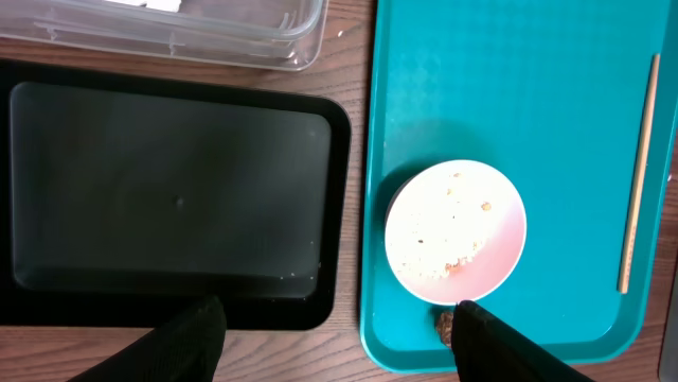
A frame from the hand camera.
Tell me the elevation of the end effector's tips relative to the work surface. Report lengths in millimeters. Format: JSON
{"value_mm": 212}
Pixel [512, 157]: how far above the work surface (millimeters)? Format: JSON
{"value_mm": 0}
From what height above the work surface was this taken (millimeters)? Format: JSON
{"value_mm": 301}
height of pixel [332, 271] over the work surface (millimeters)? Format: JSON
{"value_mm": 20}
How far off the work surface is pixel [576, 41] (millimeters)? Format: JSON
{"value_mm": 0}
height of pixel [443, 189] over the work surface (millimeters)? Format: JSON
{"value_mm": 17}
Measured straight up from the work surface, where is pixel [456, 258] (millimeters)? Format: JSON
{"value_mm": 18}
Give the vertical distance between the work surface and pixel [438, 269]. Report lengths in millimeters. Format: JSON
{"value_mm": 19}
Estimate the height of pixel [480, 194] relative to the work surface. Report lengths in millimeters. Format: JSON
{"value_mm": 19}
